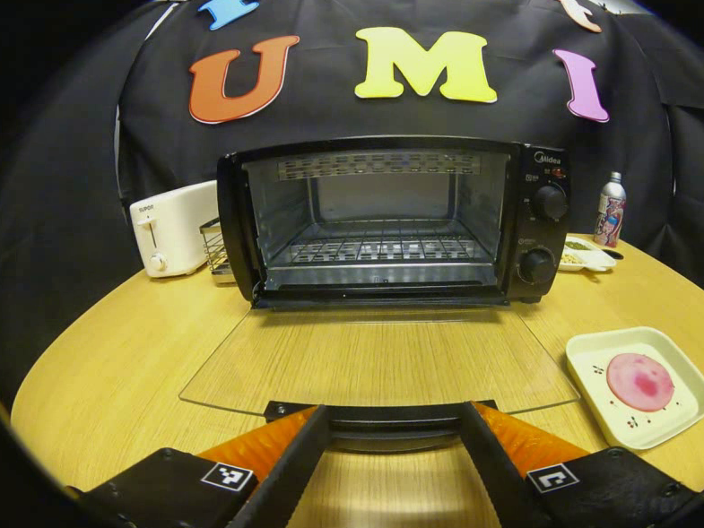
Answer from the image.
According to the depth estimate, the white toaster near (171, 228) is 37 centimeters from the camera.
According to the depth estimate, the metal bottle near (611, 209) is 36 centimeters from the camera.
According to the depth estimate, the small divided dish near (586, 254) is 33 centimeters from the camera.
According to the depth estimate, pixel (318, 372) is 21 centimeters from the camera.
